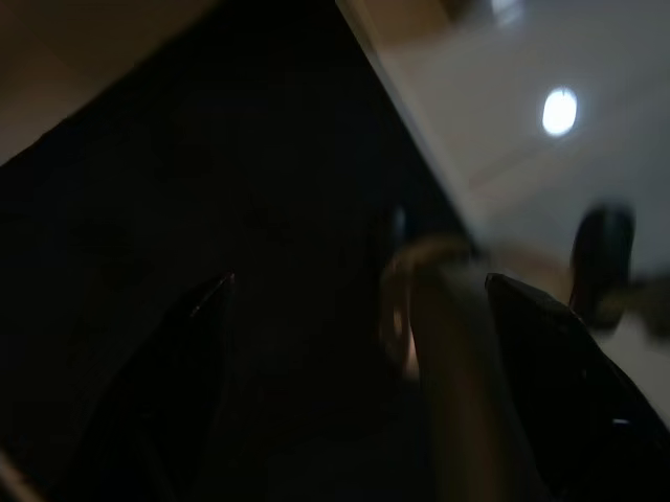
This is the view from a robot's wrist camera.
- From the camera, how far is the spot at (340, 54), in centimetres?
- Its depth is about 59.2 cm.
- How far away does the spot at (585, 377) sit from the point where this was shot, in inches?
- Around 3.0 in.
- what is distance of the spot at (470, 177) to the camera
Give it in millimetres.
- The depth is 602 mm.
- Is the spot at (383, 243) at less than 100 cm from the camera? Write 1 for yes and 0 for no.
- 1
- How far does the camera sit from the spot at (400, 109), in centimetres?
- 59.7 cm from the camera.
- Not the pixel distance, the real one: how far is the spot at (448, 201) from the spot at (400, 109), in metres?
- roughly 0.146 m
